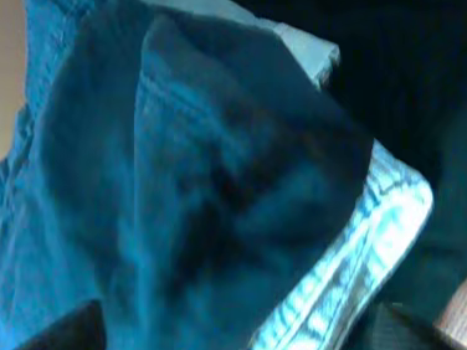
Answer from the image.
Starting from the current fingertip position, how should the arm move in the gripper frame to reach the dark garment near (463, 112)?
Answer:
3.5 inches right; 1.0 inches up; 3.6 inches forward
